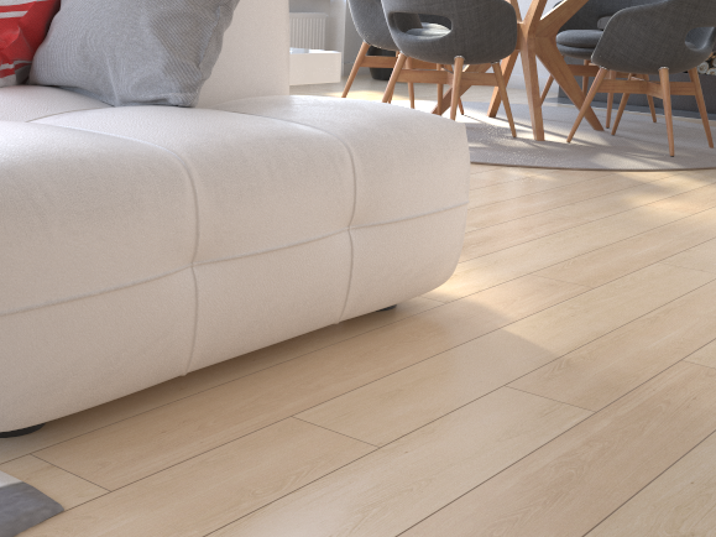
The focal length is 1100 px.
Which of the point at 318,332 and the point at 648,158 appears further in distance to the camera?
the point at 648,158

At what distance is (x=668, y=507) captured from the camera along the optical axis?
1.52 m

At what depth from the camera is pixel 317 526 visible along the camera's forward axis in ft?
4.64

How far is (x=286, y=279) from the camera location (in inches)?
76.0

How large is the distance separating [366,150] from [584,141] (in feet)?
10.9

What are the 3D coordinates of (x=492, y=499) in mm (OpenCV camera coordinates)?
(187, 320, 1517)

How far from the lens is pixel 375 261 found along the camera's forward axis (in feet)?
7.02

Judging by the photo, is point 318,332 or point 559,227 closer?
point 318,332

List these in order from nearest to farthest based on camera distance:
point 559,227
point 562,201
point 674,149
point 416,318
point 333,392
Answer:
point 333,392
point 416,318
point 559,227
point 562,201
point 674,149

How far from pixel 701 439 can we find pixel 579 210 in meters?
1.89

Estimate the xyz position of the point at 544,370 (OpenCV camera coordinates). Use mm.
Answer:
(348, 191, 2050)

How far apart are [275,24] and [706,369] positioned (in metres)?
1.23

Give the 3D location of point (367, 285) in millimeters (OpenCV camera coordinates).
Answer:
(19, 33, 2146)

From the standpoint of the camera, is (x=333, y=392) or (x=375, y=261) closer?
(x=333, y=392)

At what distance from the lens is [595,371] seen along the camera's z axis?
6.75 feet

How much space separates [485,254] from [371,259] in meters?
0.87

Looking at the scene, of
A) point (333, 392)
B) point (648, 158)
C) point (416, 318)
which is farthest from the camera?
point (648, 158)

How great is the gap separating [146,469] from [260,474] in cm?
16

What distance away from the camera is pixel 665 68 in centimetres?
487

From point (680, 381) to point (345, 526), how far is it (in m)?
0.87

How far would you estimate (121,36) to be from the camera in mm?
2134

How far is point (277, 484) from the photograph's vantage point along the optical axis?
1.53 metres

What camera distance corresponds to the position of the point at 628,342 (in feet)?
7.37
